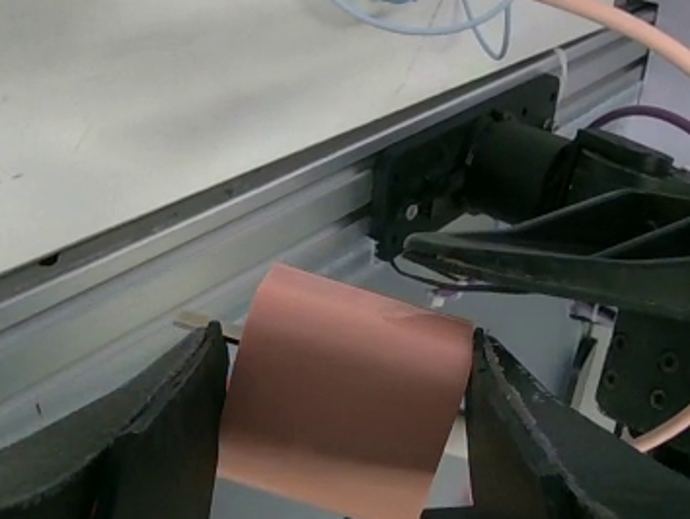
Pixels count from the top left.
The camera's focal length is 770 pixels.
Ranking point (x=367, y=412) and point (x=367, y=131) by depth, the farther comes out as point (x=367, y=131).
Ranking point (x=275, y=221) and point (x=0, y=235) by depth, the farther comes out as point (x=275, y=221).
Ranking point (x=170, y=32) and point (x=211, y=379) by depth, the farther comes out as point (x=170, y=32).
